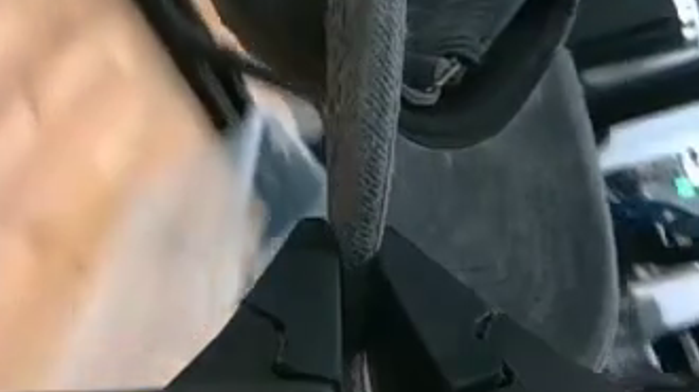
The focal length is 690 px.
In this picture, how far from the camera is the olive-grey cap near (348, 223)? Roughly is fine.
98 mm
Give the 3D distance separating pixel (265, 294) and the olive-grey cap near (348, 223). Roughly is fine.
21 mm
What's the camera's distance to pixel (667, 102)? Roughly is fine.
597 mm
